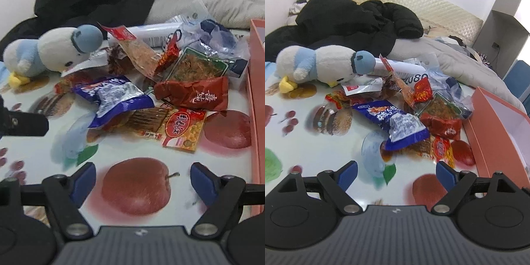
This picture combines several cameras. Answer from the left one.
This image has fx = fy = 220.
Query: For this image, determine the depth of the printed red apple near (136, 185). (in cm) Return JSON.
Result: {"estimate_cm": 24.8}
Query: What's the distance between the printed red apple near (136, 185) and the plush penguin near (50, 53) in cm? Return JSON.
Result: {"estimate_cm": 34.7}
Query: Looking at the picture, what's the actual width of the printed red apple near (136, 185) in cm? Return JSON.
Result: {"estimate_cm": 8.2}
